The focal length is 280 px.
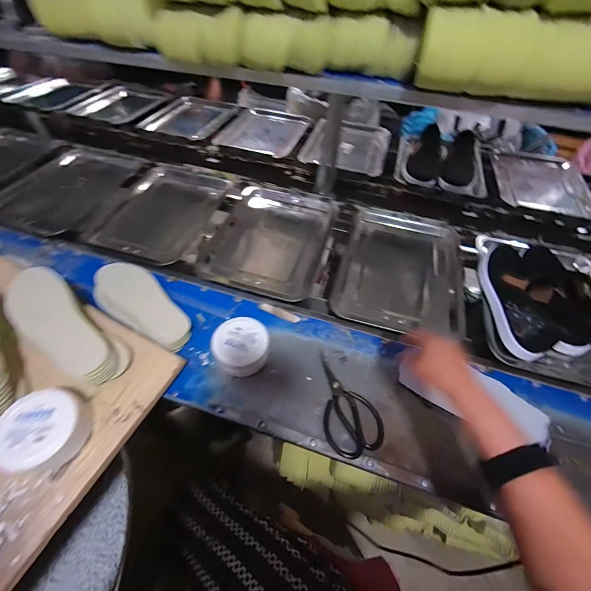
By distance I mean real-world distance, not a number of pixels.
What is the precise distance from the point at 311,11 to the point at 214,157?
2.146 feet

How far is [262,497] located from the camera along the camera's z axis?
31.57 inches

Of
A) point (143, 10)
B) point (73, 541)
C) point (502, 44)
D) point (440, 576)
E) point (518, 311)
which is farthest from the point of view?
point (440, 576)

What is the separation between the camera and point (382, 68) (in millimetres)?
425

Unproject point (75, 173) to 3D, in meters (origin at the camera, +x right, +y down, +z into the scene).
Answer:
(-0.717, -0.399, 0.924)

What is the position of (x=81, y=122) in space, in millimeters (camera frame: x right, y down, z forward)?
(-764, -617, 1011)

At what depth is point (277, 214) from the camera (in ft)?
2.515

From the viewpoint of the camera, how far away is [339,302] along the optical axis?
604 mm

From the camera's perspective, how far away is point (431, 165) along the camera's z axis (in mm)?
924

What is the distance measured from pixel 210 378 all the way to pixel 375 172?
0.780 metres

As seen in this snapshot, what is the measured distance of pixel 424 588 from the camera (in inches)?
31.68

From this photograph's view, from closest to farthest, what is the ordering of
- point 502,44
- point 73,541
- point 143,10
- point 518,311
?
point 502,44 → point 143,10 → point 518,311 → point 73,541

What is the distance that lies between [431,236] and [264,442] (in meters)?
0.856

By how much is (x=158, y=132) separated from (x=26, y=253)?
624mm

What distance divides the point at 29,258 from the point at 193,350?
49.0 cm

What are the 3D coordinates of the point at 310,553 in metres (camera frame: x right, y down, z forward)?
(0.023, 0.379, 0.416)

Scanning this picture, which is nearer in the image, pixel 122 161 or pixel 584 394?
pixel 584 394

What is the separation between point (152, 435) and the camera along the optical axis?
85.7cm

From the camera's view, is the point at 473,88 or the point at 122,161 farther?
the point at 122,161

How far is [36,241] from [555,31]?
1057 millimetres

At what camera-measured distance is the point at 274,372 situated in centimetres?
54.7

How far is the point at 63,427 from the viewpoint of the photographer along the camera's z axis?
0.387 meters
